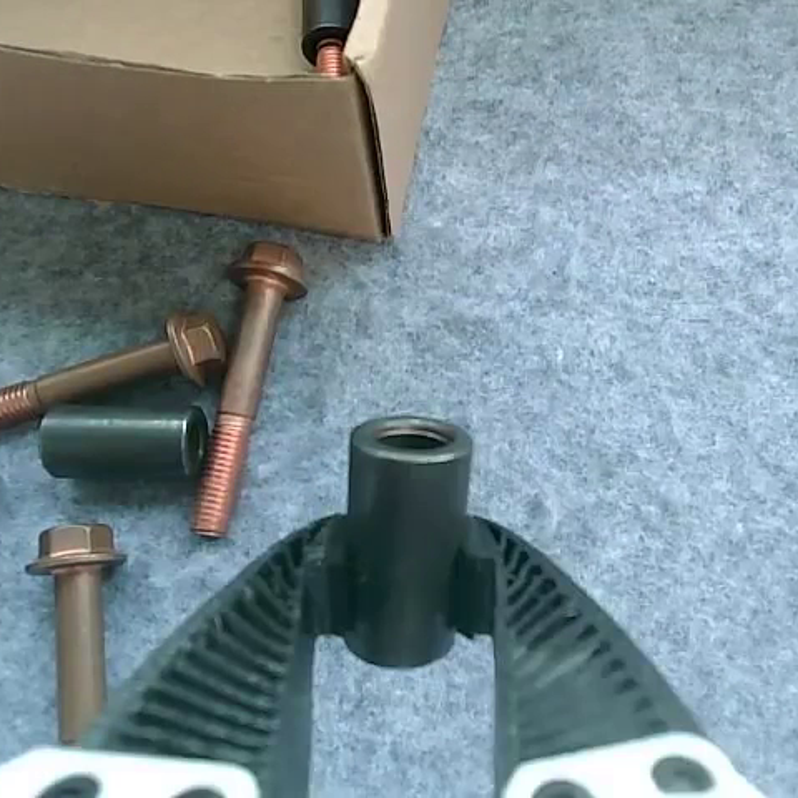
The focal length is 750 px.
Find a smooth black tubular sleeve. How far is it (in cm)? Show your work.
Pixel: (404, 524)
Edges: (337, 532), (457, 550)
Span in the image = √((457 - 337)² + (550 - 532)²) = 121 px
Actual span ≈ 2.0 cm
Distance = focal length · actual span / span in the image = 750 · 2.0 / 121 = 12.4 cm
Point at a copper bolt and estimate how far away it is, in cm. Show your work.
Pixel: (268, 270)
Edges: (234, 505), (273, 243)
Span in the image = √((273 - 234)² + (505 - 243)²) = 265 px
Actual span ≈ 6.7 cm
Distance = focal length · actual span / span in the image = 750 · 6.7 / 265 = 19.0 cm
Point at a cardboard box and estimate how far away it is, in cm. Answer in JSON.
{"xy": [175, 103], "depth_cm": 15.8}
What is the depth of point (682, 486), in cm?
18.9
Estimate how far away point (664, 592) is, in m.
0.181
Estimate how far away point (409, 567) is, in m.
0.116
